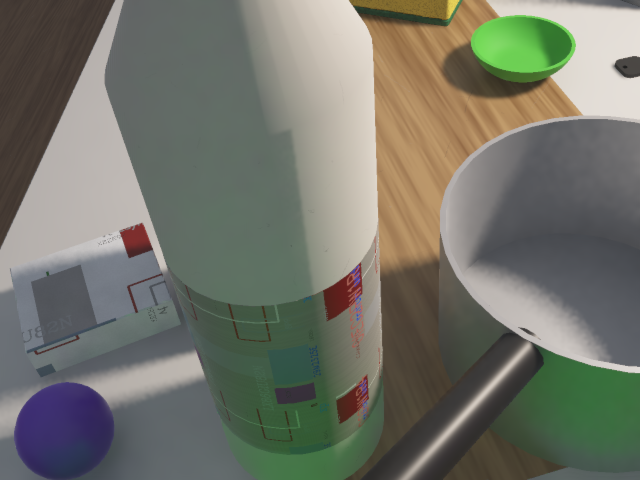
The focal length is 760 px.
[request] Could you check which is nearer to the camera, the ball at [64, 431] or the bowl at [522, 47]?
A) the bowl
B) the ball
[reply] B
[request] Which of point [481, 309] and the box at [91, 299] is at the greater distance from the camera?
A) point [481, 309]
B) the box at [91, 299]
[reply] B
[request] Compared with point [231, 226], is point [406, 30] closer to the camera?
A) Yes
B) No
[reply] B
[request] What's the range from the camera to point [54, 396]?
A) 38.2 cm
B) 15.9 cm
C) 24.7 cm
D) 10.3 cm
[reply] A
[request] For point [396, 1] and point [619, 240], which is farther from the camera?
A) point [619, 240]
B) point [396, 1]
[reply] B
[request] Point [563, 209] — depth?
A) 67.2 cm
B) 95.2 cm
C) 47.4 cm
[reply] C
